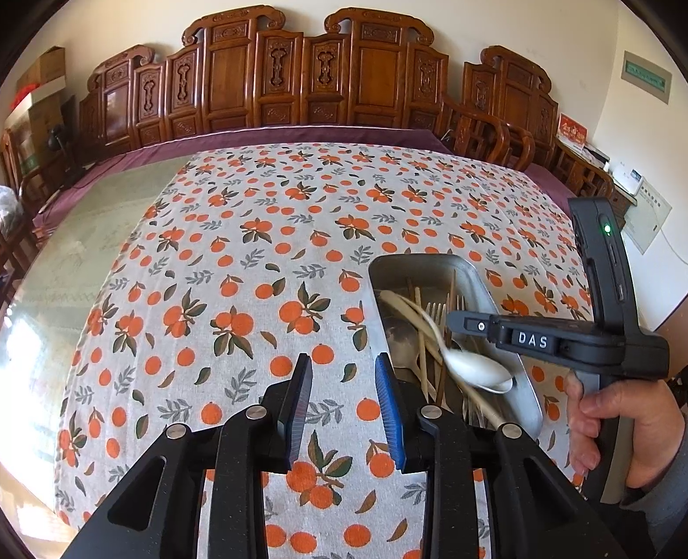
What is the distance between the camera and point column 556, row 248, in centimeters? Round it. That's 42 centimeters.
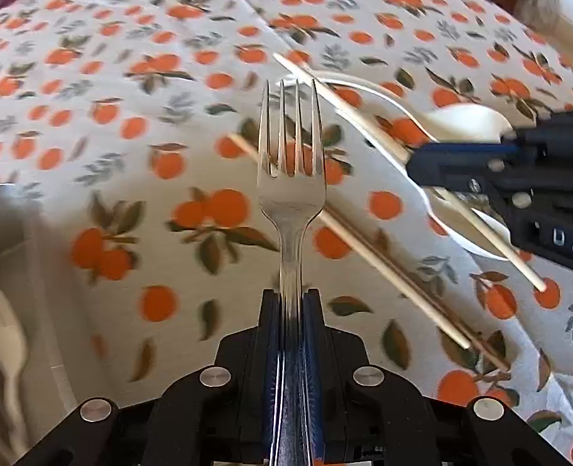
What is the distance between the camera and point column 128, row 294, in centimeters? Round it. That's 20 centimeters.
